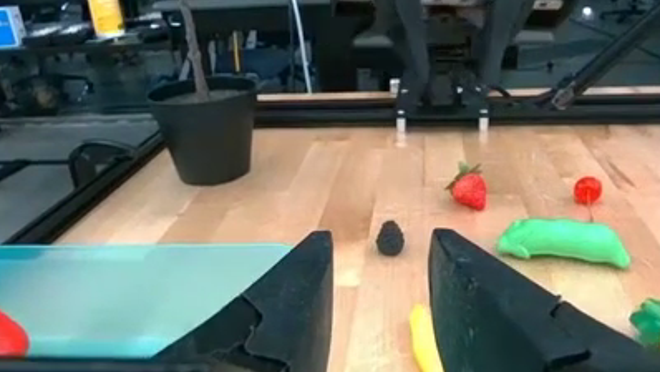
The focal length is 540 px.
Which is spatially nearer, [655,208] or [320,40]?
[655,208]

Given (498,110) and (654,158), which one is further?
(498,110)

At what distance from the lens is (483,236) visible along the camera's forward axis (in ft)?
1.52

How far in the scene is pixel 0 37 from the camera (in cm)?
206.3

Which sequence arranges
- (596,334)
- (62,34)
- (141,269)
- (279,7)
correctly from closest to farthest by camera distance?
(596,334), (141,269), (279,7), (62,34)

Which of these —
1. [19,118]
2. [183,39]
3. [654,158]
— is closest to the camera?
[654,158]

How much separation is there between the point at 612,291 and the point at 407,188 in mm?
228

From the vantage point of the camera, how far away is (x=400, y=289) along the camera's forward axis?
0.40m

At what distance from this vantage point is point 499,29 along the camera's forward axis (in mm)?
379

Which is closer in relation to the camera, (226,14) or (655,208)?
(655,208)

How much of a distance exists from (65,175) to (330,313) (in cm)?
326.8

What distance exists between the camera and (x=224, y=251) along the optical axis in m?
0.33

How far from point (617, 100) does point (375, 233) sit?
1.511ft

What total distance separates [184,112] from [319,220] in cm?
18.0

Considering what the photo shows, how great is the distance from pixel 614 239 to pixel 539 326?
38.3 centimetres

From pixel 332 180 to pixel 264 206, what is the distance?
0.291 ft

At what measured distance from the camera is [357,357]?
341 millimetres

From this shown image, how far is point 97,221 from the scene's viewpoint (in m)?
0.53

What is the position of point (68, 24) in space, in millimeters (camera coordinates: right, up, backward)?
(-1103, 684, -2236)

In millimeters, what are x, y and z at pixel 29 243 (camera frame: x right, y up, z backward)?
(-263, -50, -472)

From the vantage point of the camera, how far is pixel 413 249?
45.2cm

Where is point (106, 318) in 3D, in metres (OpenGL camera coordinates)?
(-0.148, -0.087, -0.361)

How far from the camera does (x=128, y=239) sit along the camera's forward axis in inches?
19.57
